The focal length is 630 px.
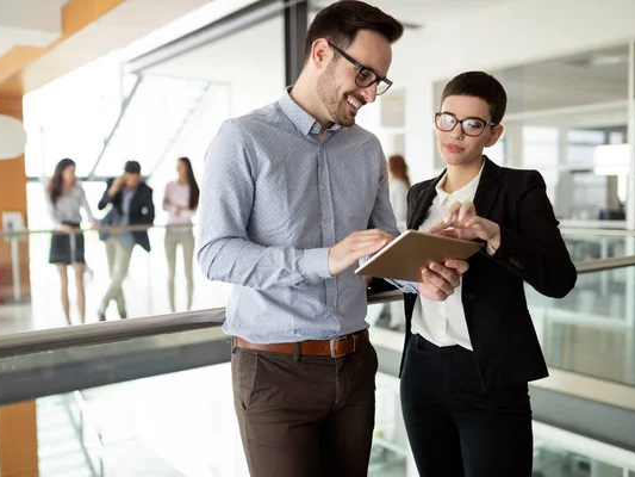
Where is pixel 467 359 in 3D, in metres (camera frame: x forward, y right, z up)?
(1.52, 0.36, -0.29)

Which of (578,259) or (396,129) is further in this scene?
(396,129)

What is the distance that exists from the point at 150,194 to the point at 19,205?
3.59 m

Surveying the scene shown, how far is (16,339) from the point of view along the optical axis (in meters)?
1.30

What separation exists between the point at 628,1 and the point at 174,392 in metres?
6.04

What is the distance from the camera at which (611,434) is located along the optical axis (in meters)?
4.07

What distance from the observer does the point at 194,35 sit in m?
8.99

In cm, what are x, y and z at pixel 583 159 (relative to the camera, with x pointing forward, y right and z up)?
(675, 282, 84)

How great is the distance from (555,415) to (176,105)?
10.1 m

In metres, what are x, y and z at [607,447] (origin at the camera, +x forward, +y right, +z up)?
(3.82, 1.74, -1.26)

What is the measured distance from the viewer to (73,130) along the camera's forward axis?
32.7ft

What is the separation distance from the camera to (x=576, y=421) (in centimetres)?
413

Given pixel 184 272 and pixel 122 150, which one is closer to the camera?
pixel 184 272

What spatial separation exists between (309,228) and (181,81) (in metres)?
11.4

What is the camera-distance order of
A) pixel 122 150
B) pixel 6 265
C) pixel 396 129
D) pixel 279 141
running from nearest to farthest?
pixel 279 141 → pixel 6 265 → pixel 396 129 → pixel 122 150

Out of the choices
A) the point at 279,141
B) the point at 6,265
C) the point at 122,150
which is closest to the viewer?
the point at 279,141

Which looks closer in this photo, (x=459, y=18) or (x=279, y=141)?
(x=279, y=141)

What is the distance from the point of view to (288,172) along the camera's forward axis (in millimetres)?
1395

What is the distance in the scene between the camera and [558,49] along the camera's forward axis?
6616 mm

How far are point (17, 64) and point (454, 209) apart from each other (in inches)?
333

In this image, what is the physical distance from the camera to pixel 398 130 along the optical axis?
8.69 meters

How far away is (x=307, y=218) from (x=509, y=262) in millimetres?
442

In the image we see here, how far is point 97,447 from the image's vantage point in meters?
1.52
